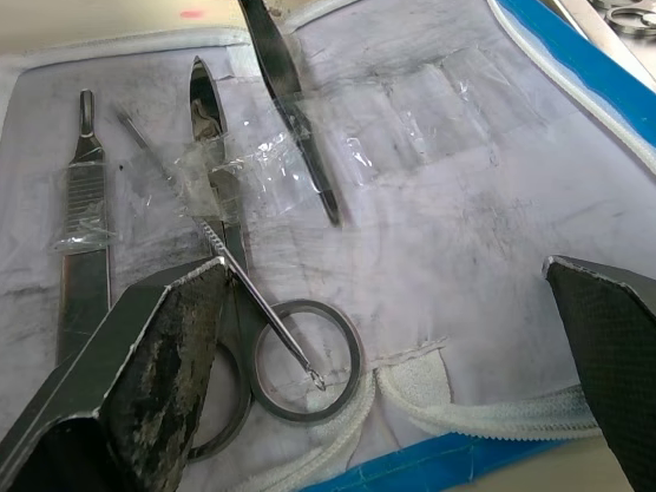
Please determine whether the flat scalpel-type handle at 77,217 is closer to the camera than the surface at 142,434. No
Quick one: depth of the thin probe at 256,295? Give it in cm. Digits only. 10.4
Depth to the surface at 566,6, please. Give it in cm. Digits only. 18.5
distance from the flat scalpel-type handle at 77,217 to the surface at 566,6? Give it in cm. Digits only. 19.8
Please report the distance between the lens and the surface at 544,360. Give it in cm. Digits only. 9.1
